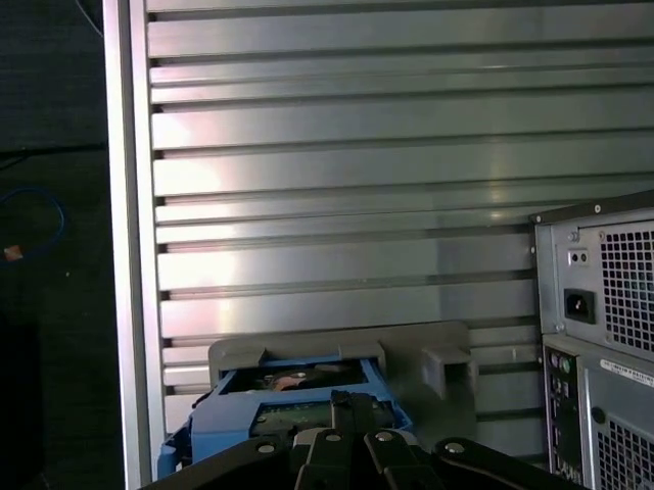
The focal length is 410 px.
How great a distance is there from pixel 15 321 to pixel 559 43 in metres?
1.384

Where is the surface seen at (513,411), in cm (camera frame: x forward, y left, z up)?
(34.4, -16.0, -13.9)

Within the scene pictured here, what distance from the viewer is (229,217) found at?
341mm

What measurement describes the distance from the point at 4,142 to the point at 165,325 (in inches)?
47.33

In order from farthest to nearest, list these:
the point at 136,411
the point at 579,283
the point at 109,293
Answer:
1. the point at 109,293
2. the point at 136,411
3. the point at 579,283

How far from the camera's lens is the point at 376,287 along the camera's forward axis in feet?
1.127

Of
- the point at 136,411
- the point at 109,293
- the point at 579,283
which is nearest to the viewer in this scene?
the point at 579,283

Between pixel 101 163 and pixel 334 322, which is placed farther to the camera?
pixel 101 163

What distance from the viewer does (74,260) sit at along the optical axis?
113.8cm

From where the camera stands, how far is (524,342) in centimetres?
34.5

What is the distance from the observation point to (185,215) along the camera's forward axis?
1.117 feet

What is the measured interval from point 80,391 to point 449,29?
4.123 feet

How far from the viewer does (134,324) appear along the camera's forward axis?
0.337 metres

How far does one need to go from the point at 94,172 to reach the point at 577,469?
1270mm

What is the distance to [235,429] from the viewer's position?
185 millimetres

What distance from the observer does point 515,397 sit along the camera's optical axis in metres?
0.343

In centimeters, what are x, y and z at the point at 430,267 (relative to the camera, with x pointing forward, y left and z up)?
(34.4, -8.8, -1.5)

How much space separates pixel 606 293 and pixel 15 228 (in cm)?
138.7

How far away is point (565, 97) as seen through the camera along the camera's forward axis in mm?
350

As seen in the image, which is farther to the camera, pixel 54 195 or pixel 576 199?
pixel 54 195

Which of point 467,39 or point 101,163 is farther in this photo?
point 101,163

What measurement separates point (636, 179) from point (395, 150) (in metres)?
0.214

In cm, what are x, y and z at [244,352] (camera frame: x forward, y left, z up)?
(32.7, 6.7, -8.3)
